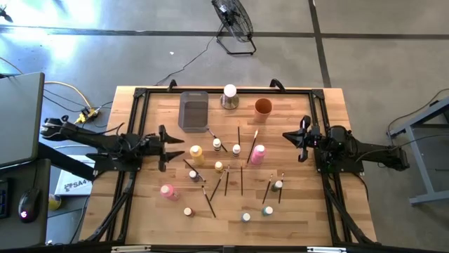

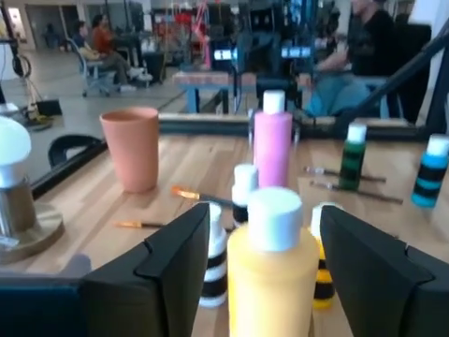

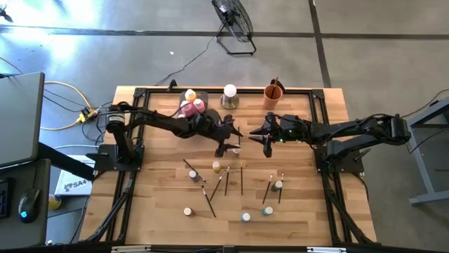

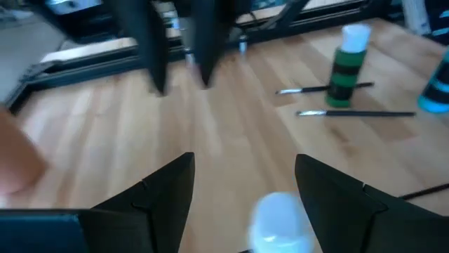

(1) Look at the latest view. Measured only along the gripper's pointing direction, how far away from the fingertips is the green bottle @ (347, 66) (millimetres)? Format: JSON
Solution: {"answer_mm": 173}
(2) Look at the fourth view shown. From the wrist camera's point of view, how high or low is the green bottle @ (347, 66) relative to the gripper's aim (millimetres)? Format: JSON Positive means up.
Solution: {"up_mm": 33}
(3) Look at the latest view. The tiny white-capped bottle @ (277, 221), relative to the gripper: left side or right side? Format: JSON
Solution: {"answer": "right"}
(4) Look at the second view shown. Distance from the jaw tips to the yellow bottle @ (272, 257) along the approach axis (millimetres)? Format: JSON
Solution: {"answer_mm": 28}
